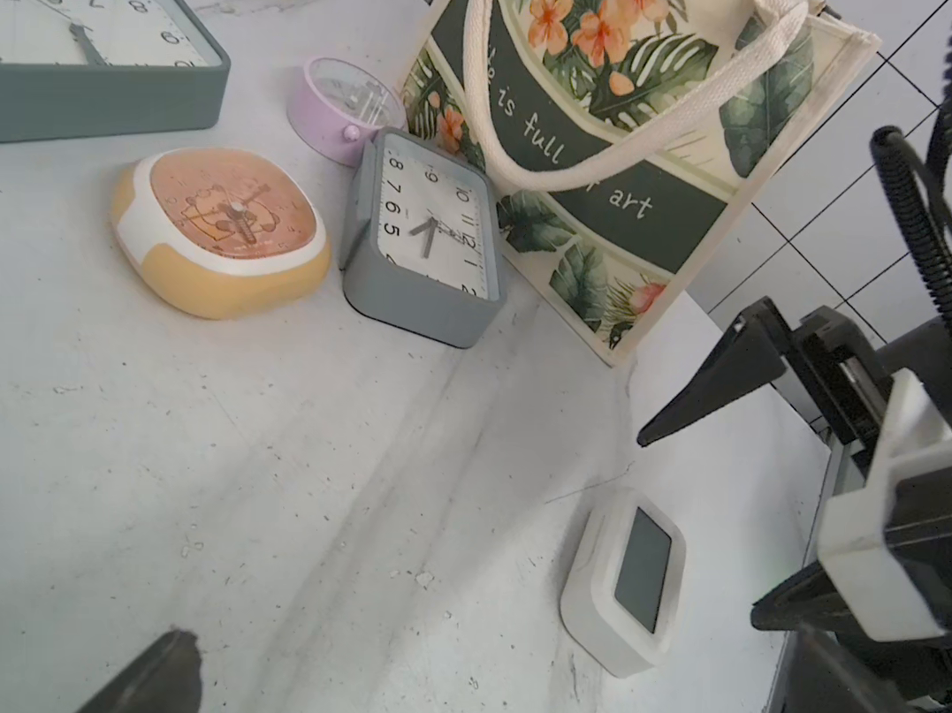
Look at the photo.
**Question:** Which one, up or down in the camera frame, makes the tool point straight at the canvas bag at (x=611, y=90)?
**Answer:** up

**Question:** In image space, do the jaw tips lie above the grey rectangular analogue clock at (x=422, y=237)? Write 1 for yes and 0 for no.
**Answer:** 0

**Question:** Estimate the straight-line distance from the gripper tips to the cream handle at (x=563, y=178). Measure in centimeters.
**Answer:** 34.3 cm

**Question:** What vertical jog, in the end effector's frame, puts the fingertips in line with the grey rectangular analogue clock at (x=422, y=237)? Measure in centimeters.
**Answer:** 4.1 cm down

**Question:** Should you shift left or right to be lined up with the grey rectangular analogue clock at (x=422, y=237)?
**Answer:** left

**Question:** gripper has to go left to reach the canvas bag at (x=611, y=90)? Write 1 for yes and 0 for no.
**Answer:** 0

